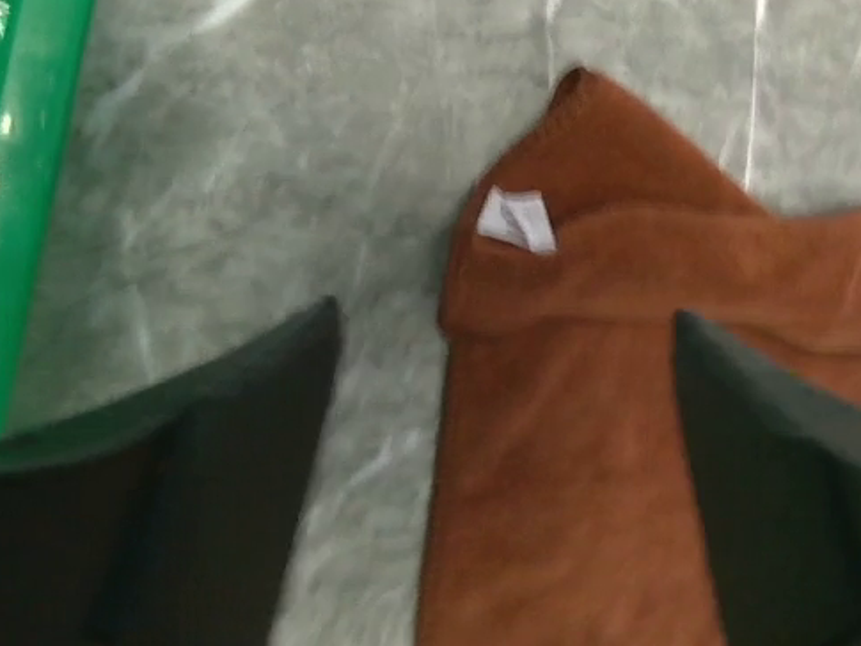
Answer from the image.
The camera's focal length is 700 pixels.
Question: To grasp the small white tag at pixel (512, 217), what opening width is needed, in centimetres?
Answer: 2.4 centimetres

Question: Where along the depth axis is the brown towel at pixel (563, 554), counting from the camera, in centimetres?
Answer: 26.2 centimetres

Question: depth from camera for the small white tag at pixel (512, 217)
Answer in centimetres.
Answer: 23.7 centimetres

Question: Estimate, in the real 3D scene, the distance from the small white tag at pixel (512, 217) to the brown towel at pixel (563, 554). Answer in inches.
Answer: 5.1 inches

